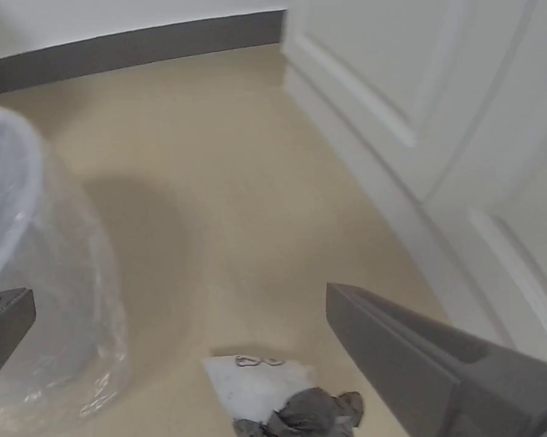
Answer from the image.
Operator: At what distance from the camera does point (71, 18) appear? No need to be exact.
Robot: about 19 in
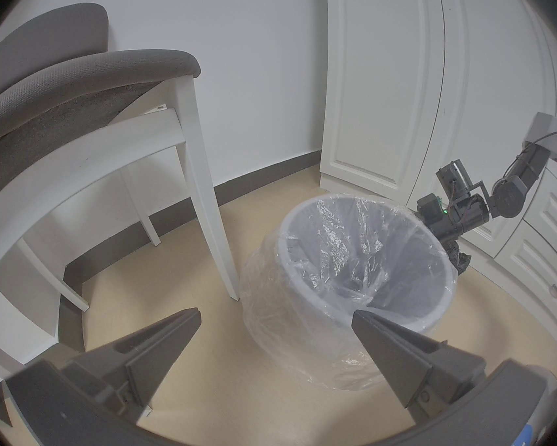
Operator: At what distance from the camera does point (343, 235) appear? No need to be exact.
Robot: about 11 in
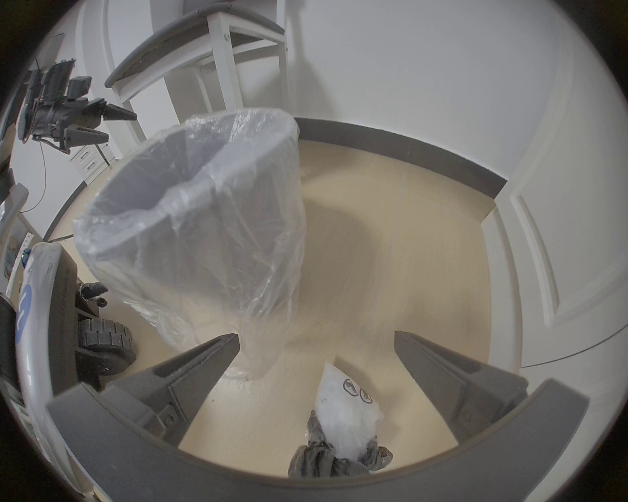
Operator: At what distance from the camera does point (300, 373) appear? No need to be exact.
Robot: about 9 in
